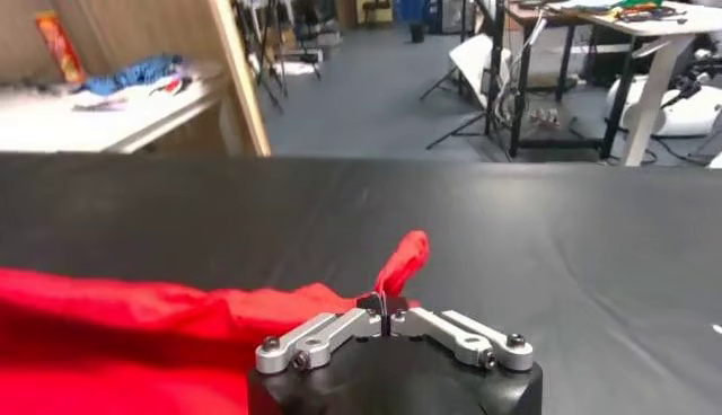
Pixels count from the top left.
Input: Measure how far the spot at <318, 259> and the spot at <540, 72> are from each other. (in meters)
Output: That's roughly 3.76m.
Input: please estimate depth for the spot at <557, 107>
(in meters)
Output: It's 2.74m away.
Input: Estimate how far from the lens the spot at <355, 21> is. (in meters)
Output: The spot at <355, 21> sits about 6.84m away.
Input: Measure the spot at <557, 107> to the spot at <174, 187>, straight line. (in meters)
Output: They're about 2.91m apart.
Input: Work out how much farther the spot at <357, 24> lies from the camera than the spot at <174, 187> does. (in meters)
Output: It's 6.35m farther away.
